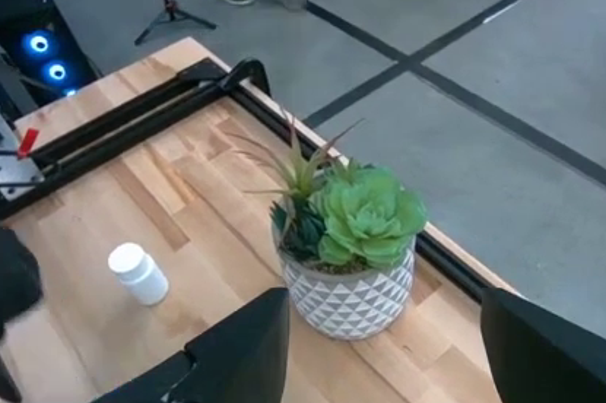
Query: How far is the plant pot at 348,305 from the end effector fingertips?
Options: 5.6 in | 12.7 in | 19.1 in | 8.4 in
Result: 12.7 in
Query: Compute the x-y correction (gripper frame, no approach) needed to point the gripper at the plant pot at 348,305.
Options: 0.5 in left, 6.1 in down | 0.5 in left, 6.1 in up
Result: 0.5 in left, 6.1 in down
